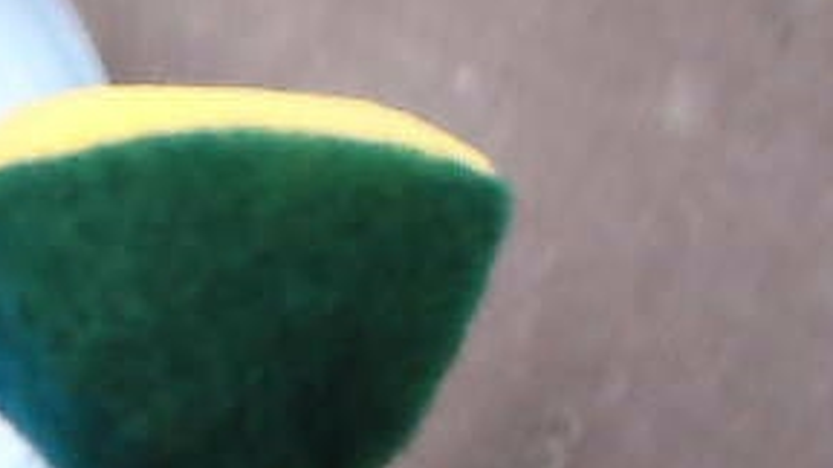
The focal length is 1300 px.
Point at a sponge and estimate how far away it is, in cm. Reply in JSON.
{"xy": [206, 290], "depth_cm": 9.8}
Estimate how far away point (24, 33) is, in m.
0.383
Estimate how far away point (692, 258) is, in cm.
41.3
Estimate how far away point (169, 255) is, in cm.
9.8
